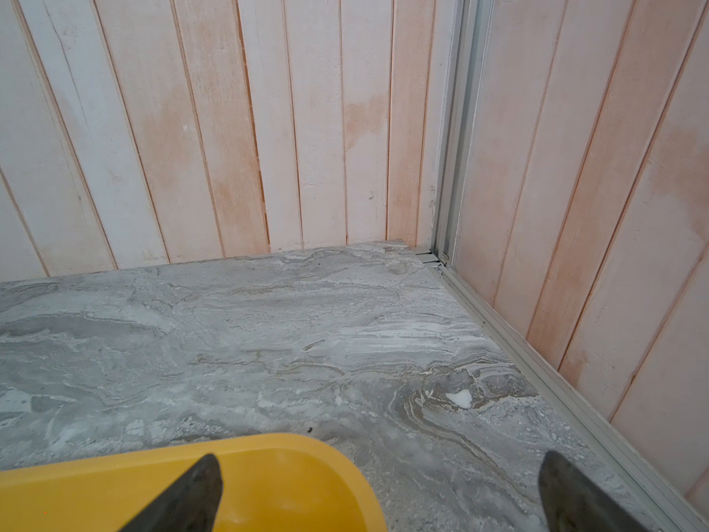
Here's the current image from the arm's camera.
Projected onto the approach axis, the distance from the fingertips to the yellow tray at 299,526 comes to 35 millimeters.
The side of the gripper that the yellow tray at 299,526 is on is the left.
